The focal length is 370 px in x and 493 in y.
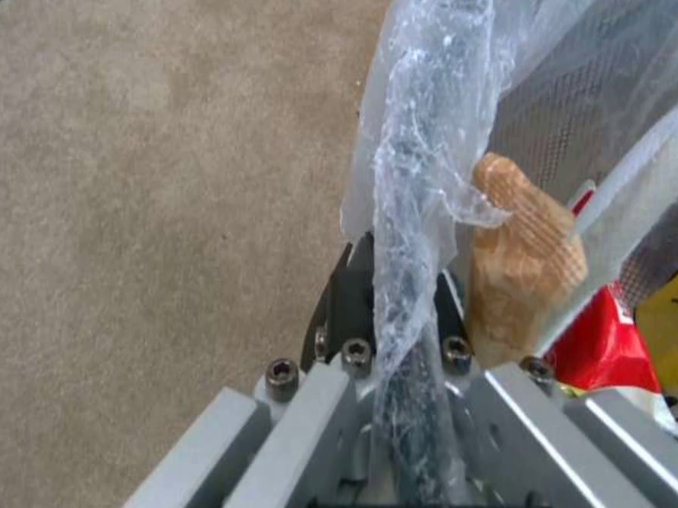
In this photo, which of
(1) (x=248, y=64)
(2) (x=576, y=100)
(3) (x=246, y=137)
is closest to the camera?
(2) (x=576, y=100)

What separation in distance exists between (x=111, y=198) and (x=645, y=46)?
49.0cm

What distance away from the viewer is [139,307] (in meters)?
0.397

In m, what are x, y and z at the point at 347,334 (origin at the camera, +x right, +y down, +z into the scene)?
(0.003, 0.017, 0.106)

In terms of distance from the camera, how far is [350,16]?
2.257 ft

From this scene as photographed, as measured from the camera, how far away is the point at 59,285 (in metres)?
0.388

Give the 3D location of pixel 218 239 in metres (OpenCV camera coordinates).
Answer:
(-0.144, -0.013, 0.450)

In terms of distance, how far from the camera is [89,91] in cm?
49.4

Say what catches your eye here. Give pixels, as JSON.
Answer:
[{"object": "crinkled plastic bag", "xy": [415, 217]}]

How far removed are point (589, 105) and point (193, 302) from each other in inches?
14.89

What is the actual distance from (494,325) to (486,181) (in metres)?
0.037

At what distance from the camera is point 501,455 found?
0.080 metres

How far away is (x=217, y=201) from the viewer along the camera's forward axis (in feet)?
1.545

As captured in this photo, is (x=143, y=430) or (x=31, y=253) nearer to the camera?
(x=143, y=430)

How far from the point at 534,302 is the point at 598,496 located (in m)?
0.065

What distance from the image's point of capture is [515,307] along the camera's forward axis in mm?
121

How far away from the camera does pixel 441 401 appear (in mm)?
93

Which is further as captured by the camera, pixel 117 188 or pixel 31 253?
pixel 117 188
